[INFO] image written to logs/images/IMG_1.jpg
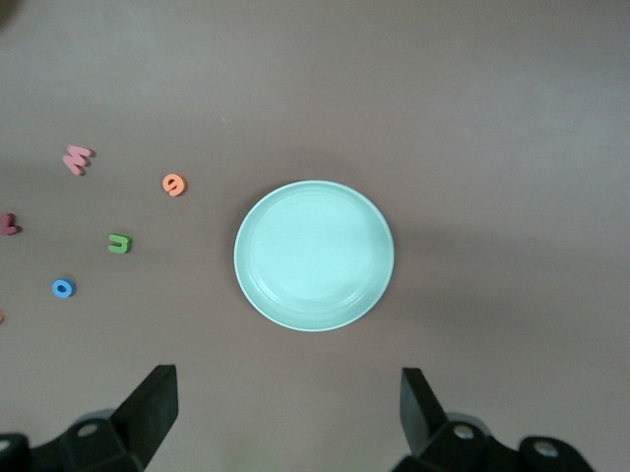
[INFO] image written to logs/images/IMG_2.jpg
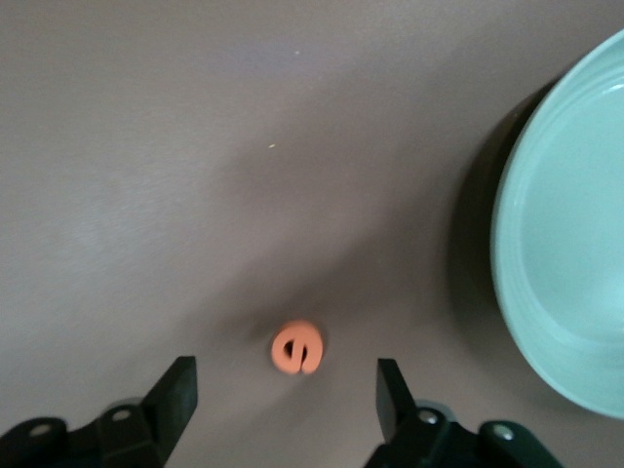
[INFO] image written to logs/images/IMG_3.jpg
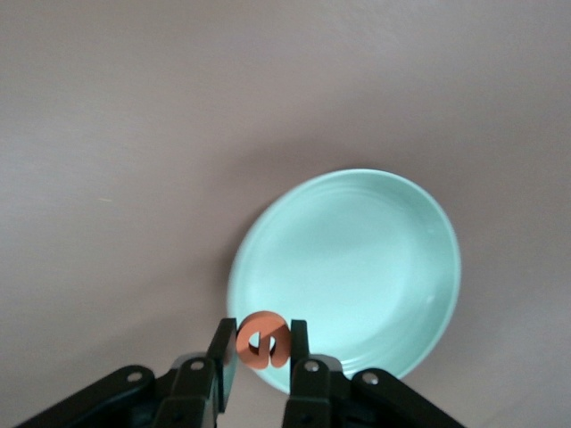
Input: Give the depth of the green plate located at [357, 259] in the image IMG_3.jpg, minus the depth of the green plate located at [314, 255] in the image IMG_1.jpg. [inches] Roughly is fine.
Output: -8 inches.
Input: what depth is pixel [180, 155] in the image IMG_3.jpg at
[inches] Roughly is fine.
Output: About 10 inches.
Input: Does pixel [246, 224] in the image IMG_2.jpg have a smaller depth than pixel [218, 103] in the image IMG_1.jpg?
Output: Yes.
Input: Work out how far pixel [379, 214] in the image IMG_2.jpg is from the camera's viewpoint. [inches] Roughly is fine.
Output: About 7 inches.
